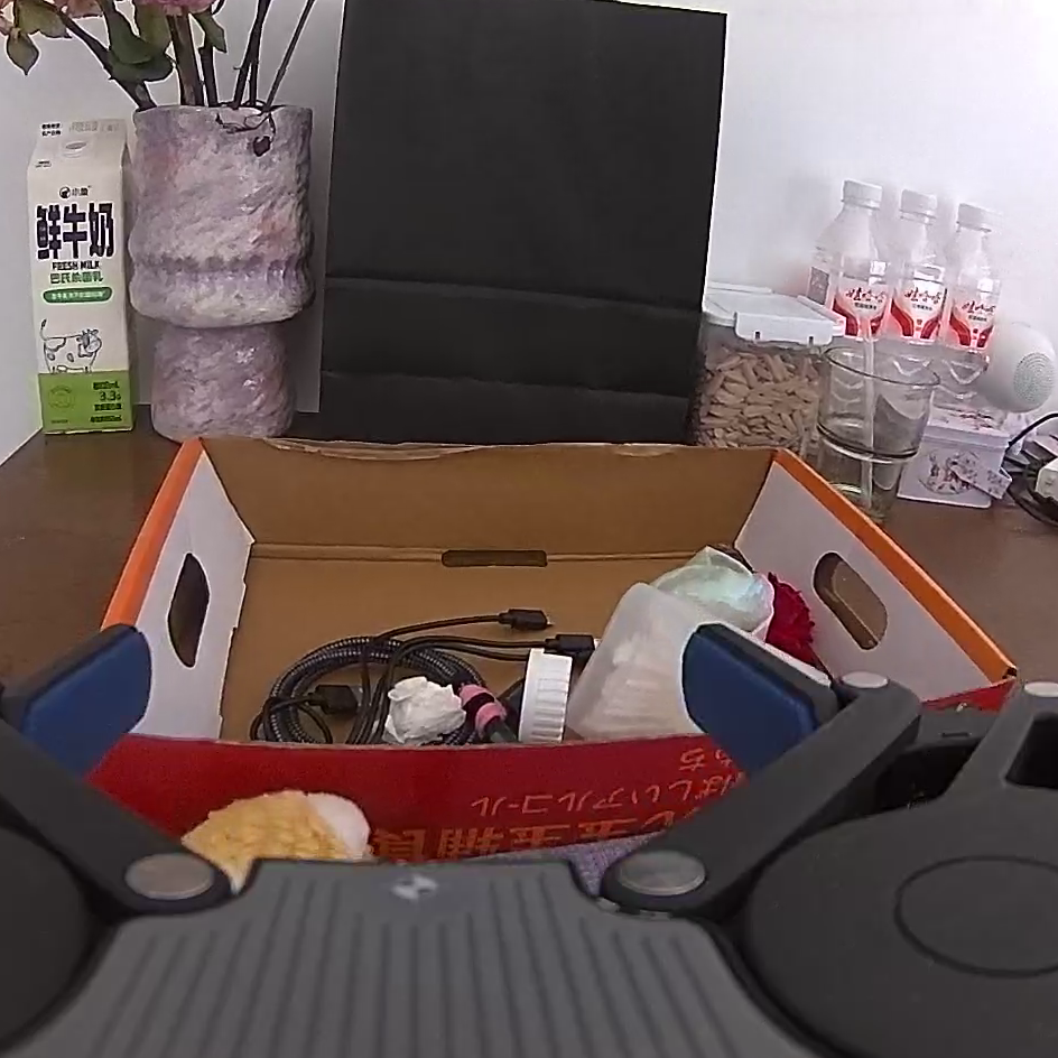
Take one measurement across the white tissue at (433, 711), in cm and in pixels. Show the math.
Real span: about 2.8 cm
Endpoints: (388, 711), (463, 711)
Span in the image = 463 - 388 = 75 px
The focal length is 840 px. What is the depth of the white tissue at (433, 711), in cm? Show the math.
Depth = focal length * real span / span in the image = 840 * 2.8 / 75 = 31.4 cm
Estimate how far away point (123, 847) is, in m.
0.062
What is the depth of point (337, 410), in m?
0.567
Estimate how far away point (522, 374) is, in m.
0.557
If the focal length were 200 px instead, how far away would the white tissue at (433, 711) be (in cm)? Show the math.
Depth = focal length * real span / span in the image = 200 * 2.8 / 75 = 7.5 cm
